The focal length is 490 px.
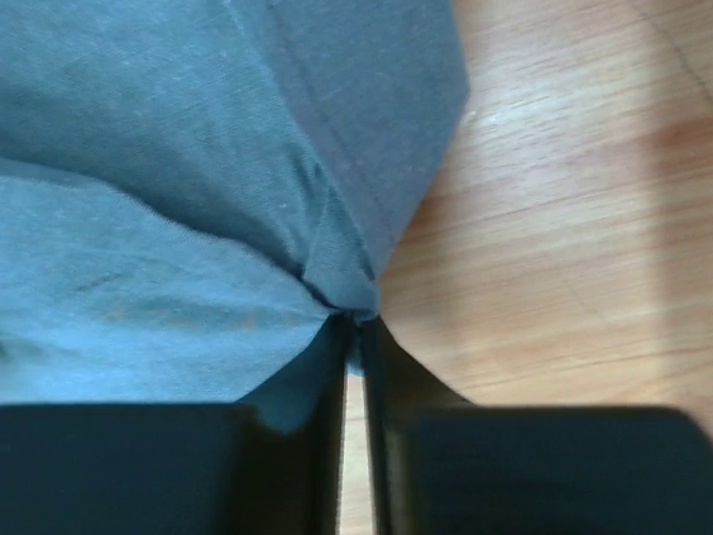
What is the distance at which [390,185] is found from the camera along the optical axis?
0.127 m

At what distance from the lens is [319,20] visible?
4.30 inches

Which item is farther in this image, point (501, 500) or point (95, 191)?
point (95, 191)

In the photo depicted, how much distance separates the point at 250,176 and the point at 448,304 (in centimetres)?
6.7

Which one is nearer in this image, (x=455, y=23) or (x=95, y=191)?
(x=455, y=23)

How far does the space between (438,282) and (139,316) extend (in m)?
0.094

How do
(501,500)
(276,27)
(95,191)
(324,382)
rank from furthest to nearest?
(95,191) > (276,27) > (324,382) > (501,500)

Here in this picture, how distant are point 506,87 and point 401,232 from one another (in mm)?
45

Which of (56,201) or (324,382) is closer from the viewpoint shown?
(324,382)

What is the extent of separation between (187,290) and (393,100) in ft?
0.272

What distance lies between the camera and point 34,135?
0.131m

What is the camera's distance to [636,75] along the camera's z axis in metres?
0.111

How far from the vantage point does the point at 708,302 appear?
136 mm

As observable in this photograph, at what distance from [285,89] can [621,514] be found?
0.363ft

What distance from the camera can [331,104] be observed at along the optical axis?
0.118m

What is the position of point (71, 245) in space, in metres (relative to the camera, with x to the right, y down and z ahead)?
(-0.084, -0.006, 0.144)

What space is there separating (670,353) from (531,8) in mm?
107

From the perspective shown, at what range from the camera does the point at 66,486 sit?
0.101 feet

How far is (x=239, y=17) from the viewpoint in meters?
0.110

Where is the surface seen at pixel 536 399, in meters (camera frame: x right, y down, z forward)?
(0.058, 0.042, 0.158)

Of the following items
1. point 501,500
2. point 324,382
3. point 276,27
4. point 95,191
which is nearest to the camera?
point 501,500

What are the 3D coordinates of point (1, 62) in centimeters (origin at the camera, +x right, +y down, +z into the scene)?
(-8.9, -5.2, 12.1)

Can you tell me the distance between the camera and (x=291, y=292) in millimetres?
143
